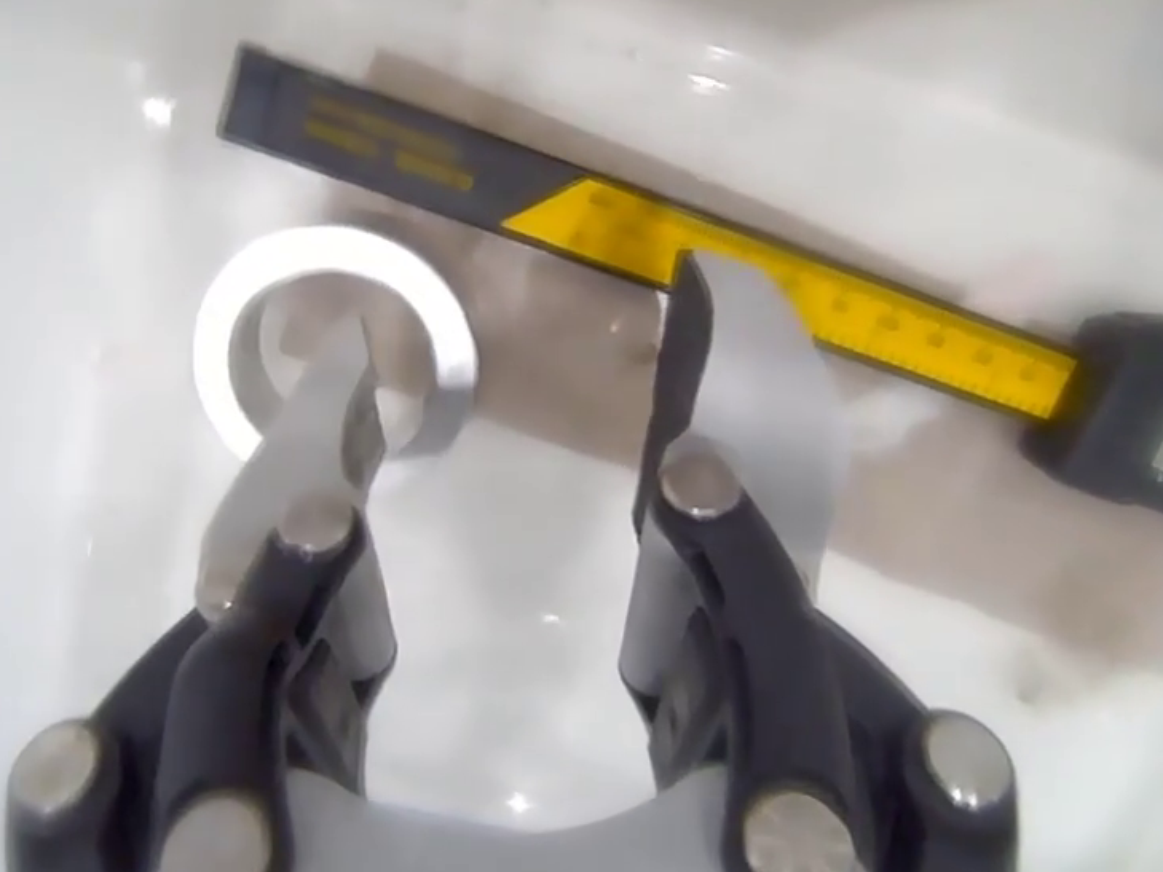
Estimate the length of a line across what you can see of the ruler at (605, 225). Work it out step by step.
Actual span ≈ 16.0 cm
Edge pixels: (229, 90), (1062, 389)
Span in pixels = √((1062 - 229)² + (389 - 90)²) = 885 px
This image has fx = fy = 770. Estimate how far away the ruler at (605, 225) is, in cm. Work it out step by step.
Depth = focal length · actual span / span in pixels = 770 · 16.0 / 885 = 13.9 cm
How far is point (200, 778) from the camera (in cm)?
6.3
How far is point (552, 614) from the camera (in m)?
0.165
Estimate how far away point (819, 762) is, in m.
0.062
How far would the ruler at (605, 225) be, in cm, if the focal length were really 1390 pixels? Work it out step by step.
Depth = focal length · actual span / span in pixels = 1390 · 16.0 / 885 = 25.1 cm
